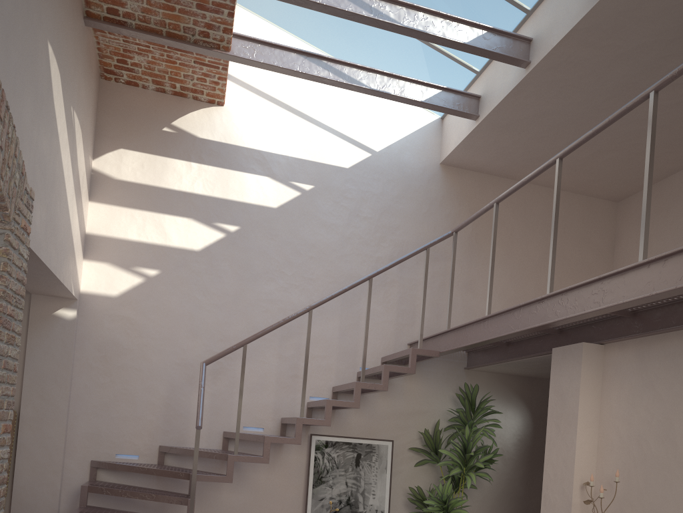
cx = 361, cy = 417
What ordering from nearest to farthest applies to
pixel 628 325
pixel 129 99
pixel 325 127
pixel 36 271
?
pixel 628 325, pixel 36 271, pixel 129 99, pixel 325 127

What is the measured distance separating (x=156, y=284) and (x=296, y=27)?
298cm

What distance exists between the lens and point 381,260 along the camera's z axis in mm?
6502

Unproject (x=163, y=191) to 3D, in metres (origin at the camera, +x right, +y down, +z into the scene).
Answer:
(-1.94, -2.20, 5.88)

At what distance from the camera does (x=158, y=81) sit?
227 inches

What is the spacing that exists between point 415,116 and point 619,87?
2.29 meters

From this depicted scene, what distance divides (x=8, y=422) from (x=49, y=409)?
6.21ft

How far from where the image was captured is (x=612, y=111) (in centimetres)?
541

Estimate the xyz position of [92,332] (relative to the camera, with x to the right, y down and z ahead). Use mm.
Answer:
(-2544, -804, 5704)

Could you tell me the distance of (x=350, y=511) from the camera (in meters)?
6.22

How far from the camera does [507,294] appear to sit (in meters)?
6.92

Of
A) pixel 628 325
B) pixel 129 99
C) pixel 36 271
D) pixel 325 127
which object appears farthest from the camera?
pixel 325 127

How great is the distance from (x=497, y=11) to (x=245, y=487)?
15.8 feet

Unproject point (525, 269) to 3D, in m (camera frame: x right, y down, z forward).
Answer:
(1.89, -1.72, 6.99)

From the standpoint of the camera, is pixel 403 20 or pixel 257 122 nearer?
pixel 403 20

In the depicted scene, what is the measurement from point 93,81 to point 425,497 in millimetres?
4880

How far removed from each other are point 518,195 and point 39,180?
5.03m

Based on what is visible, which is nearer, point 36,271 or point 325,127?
point 36,271

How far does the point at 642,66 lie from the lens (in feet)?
15.6

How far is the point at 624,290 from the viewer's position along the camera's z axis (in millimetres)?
3331

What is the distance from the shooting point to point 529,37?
497 cm

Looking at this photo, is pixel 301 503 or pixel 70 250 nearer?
pixel 70 250

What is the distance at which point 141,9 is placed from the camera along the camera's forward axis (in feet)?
15.8
